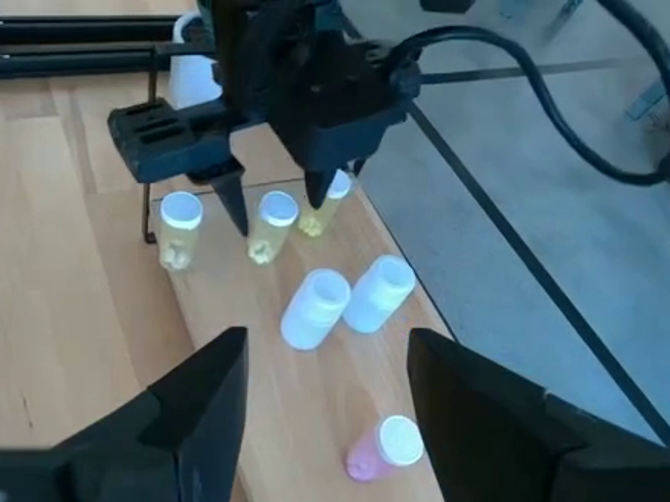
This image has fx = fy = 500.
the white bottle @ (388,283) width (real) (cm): 3.1
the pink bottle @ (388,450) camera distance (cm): 26.7
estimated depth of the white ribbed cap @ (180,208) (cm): 32.4
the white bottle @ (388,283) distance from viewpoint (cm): 33.4
